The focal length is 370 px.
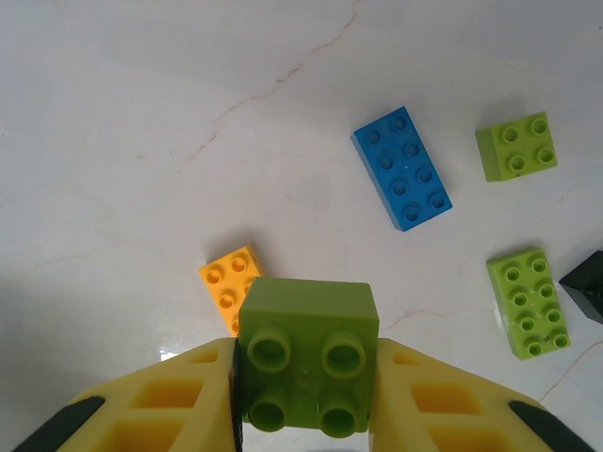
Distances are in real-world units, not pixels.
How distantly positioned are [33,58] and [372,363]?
264mm

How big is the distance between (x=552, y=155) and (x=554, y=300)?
8.8cm

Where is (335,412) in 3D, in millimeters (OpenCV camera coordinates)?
(8, 43, 84)

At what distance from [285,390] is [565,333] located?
216mm

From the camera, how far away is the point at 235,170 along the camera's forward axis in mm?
228

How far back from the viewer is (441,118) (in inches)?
8.77

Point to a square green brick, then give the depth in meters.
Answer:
[306, 334], 0.082 meters

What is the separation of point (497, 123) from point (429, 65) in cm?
5.4

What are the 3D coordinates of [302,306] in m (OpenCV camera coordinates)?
(0.001, 0.018, 0.085)

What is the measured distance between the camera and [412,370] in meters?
0.07

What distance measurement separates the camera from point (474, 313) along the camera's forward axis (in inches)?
9.18

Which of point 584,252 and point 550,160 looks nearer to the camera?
point 550,160

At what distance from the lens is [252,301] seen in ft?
0.28

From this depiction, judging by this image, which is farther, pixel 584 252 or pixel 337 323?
pixel 584 252

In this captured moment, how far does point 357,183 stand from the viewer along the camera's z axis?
0.23 m

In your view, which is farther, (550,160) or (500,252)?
(500,252)

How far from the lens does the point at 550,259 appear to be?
0.23 metres

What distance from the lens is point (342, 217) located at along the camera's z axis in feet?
0.75

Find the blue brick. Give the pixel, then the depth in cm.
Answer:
(402, 167), 20.6 cm
